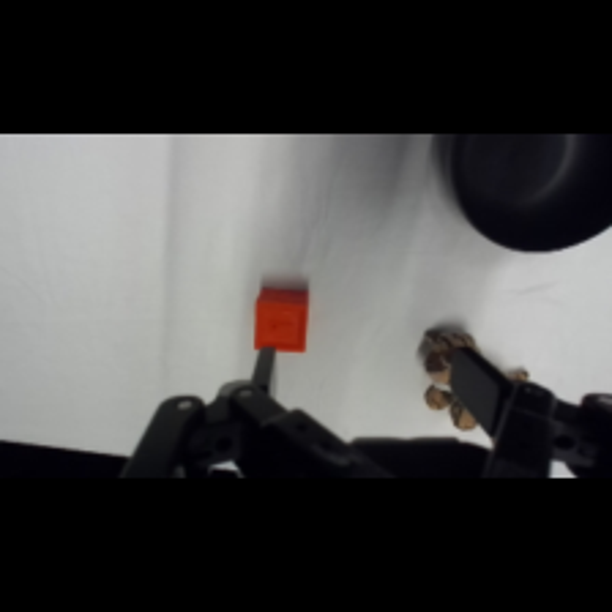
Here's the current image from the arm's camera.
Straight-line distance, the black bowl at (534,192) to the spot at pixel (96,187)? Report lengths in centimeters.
46.0 cm.
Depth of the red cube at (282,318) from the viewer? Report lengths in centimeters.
34.3 cm.
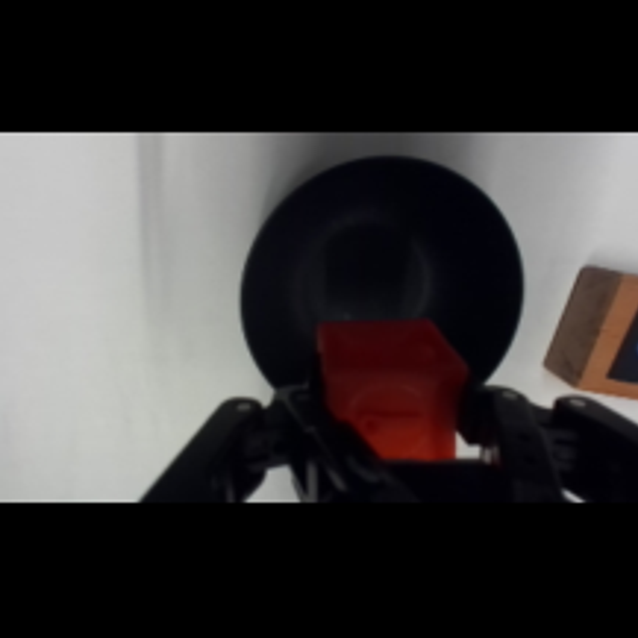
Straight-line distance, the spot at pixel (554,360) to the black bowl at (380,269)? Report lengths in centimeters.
16.2 cm.
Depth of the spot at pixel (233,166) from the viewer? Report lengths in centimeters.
25.4 cm.
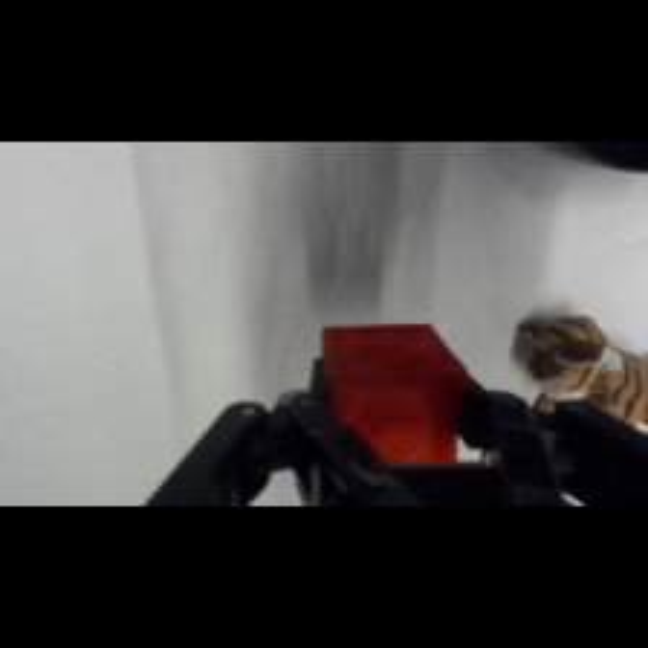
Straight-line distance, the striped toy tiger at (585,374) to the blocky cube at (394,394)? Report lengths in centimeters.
21.3 cm.
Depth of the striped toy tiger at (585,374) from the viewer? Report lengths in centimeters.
25.9 cm.
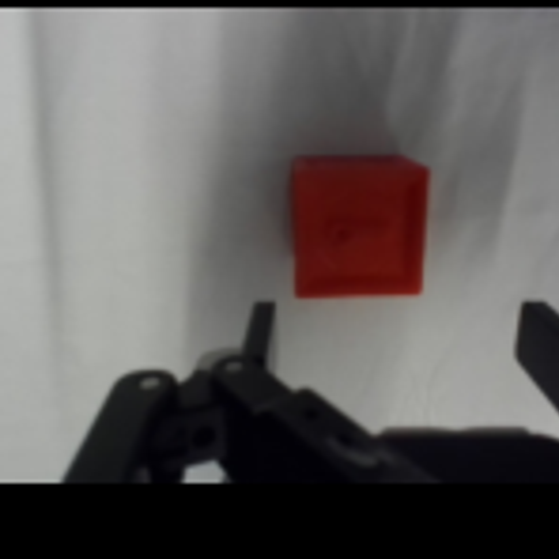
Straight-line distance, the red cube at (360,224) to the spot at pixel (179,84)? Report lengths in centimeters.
11.2 cm.
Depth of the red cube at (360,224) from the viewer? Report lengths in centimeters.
17.9 cm.
